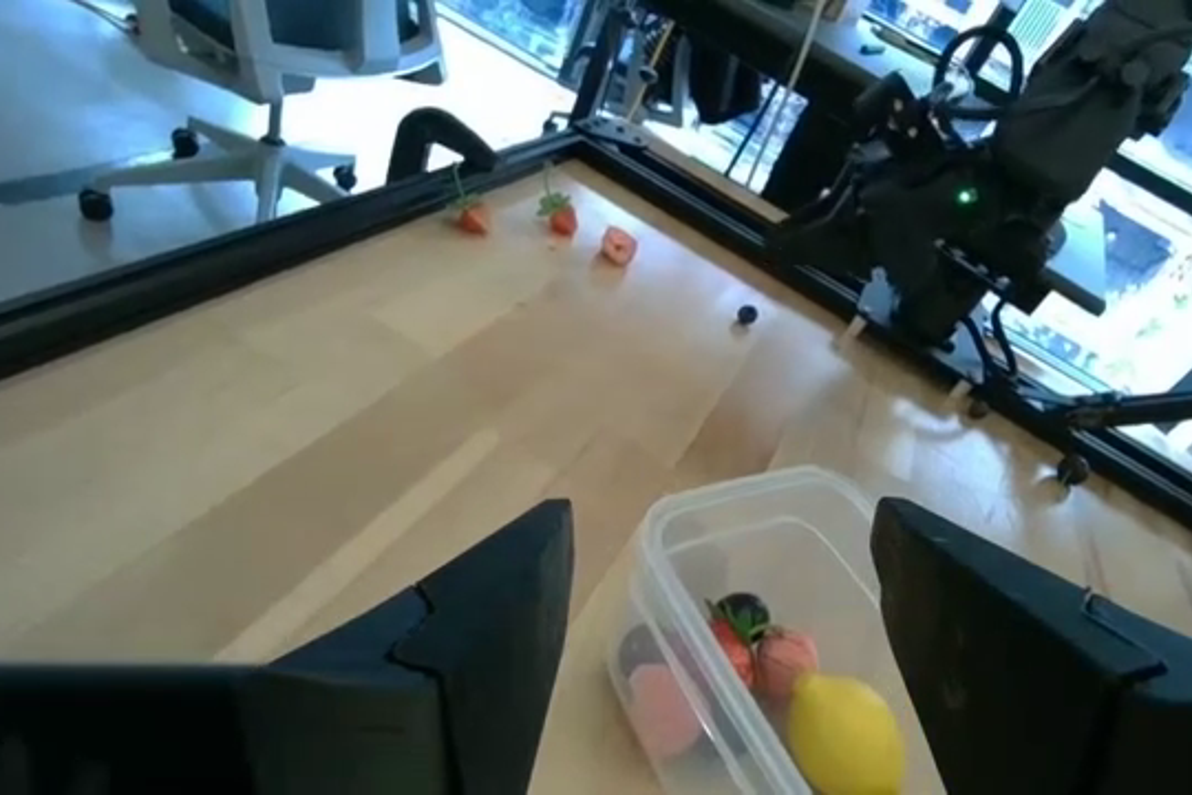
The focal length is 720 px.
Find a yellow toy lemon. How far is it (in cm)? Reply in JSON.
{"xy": [844, 732], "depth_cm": 27.8}
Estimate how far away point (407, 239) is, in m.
0.481
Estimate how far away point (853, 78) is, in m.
0.914
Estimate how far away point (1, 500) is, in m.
0.255
